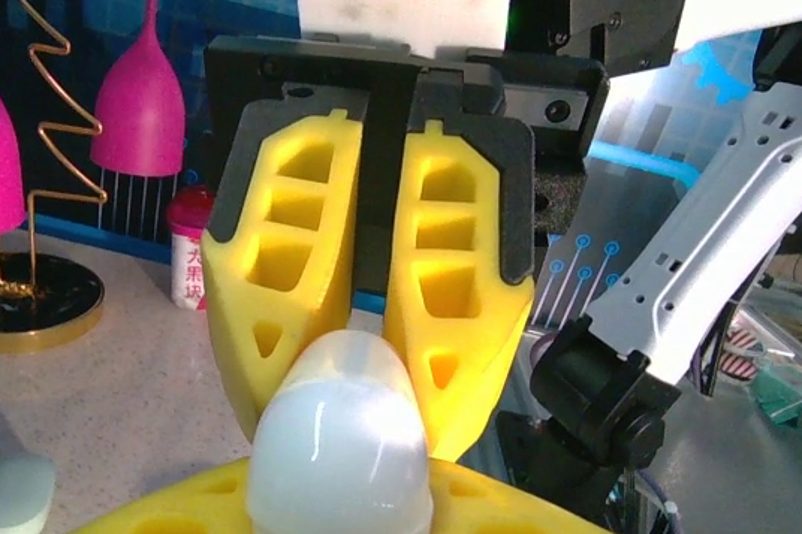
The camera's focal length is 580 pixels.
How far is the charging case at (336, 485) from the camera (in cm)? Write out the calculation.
True size ≈ 2.0 cm
Edges: (247, 485), (430, 485)
Size in the image = 430 - 247 = 183 px
Distance = focal length × true size / size in the image = 580 × 2.0 / 183 = 6.3 cm
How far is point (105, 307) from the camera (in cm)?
58.0
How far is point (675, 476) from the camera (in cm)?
54.0
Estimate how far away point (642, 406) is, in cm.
38.4
